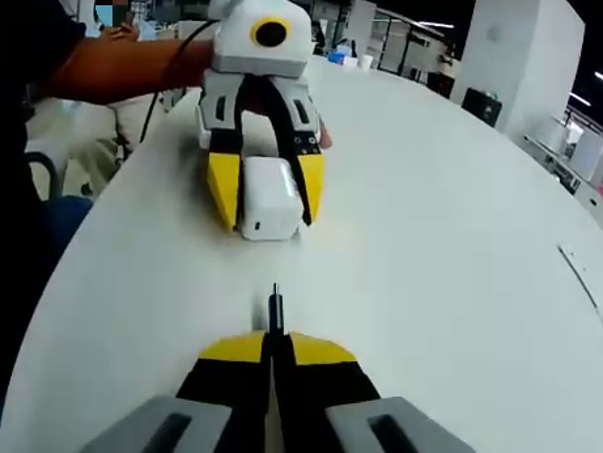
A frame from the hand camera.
How far into the scene is pixel 336,128, counting from the camera? Use millimeters.

About 398 millimetres

Would you say pixel 245,149 or pixel 110,362 is farther from the camera?

Pixel 245,149

Give me the range from the camera to pixel 421,271. Use millimeters.

About 195 millimetres

